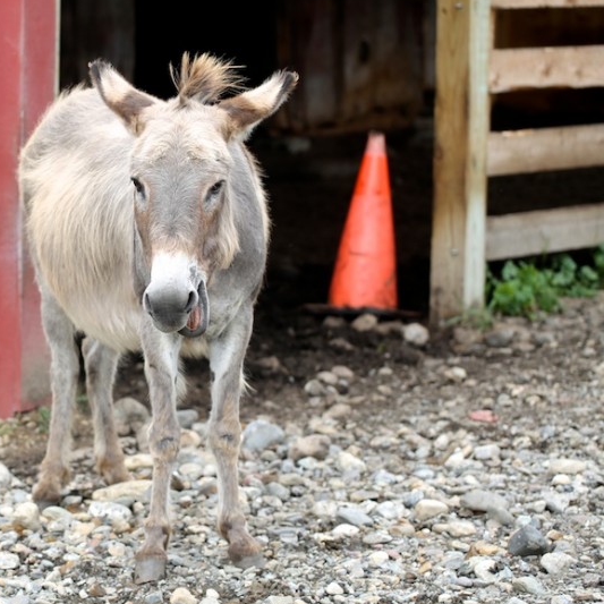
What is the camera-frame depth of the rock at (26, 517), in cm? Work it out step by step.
Opposite edges: (27, 501), (27, 530)
Actual span across the line of sight ≈ 12.1 cm
Span in pixels = 530 - 501 = 29 px
Focal length ≈ 2880 px
Depth = focal length * actual span / span in pixels = 2880 * 12.1 / 29 = 1201.7 cm
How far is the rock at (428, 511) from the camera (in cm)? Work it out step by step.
Opposite edges: (413, 515), (447, 504)
Actual span across the line of sight ≈ 14.6 cm
Span in pixels = sqrt((447 - 413)^2 + (515 - 504)^2) = 36 px
Depth = focal length * actual span / span in pixels = 2880 * 14.6 / 36 = 1168.0 cm
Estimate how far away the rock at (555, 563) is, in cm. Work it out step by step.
Opposite edges: (538, 563), (574, 563)
Actual span across the line of sight ≈ 12.8 cm
Span in pixels = 574 - 538 = 36 px
Depth = focal length * actual span / span in pixels = 2880 * 12.8 / 36 = 1024.0 cm
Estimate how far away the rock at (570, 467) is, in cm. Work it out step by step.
Opposite edges: (548, 465), (587, 467)
Actual span across the line of sight ≈ 17.1 cm
Span in pixels = sqrt((587 - 548)^2 + (467 - 465)^2) = 39 px
Depth = focal length * actual span / span in pixels = 2880 * 17.1 / 39 = 1262.8 cm
